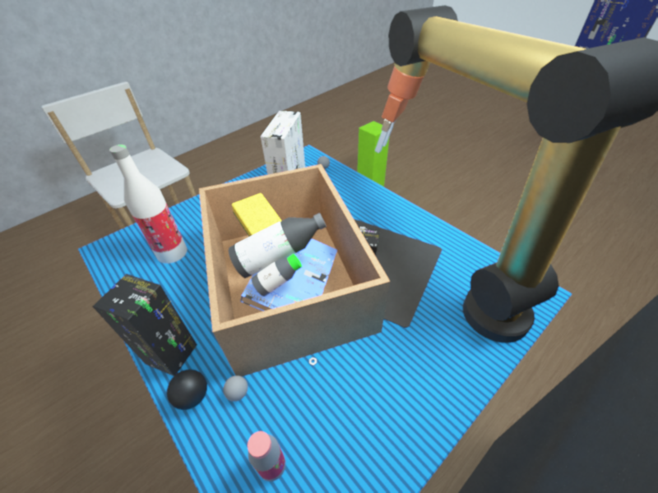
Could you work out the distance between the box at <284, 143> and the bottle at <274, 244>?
35.0 centimetres.
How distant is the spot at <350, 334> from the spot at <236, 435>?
26.5 centimetres.
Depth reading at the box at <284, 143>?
85.7 centimetres.
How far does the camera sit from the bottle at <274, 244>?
62.2 centimetres.
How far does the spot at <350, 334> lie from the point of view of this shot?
66.6 centimetres.
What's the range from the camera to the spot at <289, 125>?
89.6 centimetres.
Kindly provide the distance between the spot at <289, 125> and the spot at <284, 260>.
44.7 centimetres.
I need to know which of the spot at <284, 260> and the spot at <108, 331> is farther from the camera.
The spot at <108, 331>.
